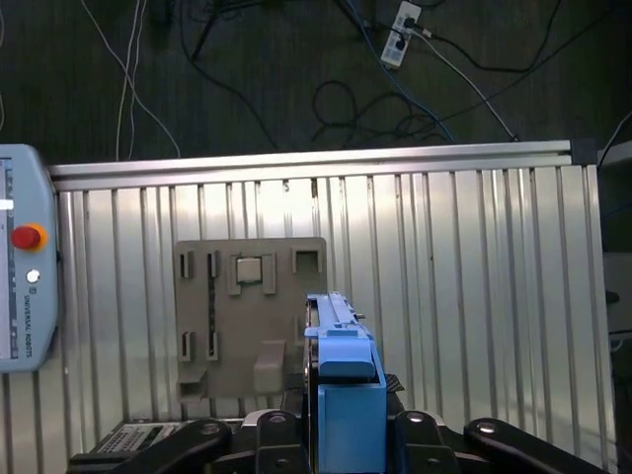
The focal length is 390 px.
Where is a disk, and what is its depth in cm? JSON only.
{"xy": [341, 366], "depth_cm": 12.1}
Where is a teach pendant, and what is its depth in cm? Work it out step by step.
Position in the image: (25, 261)
Opposite edges: (29, 146), (29, 370)
Size in pixels = 370 - 146 = 224 px
Physical size ~ 29.2 cm
Depth = focal length * physical size / size in pixels = 390 * 29.2 / 224 = 50.8 cm
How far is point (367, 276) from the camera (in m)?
0.558
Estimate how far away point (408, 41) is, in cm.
141.5
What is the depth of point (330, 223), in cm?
55.8
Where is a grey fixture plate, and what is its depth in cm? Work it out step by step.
Position in the image: (247, 316)
Opposite edges: (250, 238), (254, 397)
Size in pixels = sqrt((254 - 250)**2 + (397 - 238)**2) = 159 px
Physical size ~ 21.8 cm
Depth = focal length * physical size / size in pixels = 390 * 21.8 / 159 = 53.5 cm
